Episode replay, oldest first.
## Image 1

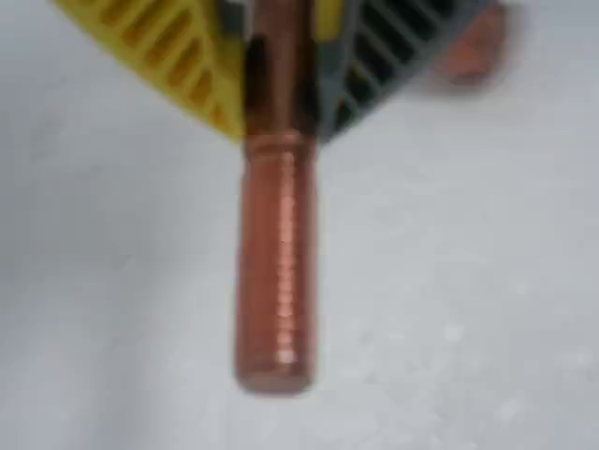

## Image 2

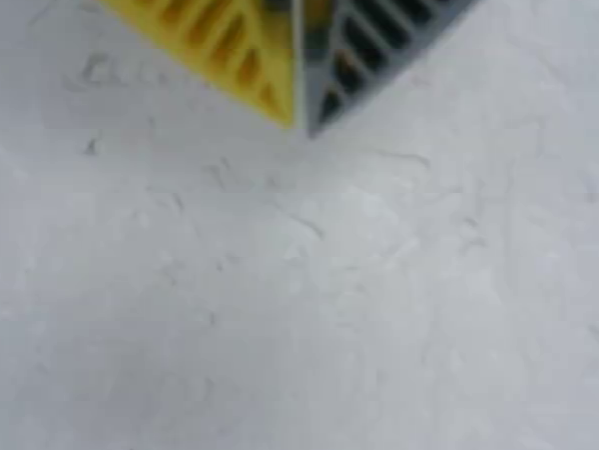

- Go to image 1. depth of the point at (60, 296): 19.4 cm
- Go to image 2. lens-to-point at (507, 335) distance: 12.8 cm
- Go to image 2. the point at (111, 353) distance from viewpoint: 12.3 cm
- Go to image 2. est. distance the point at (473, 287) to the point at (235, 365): 7.0 cm
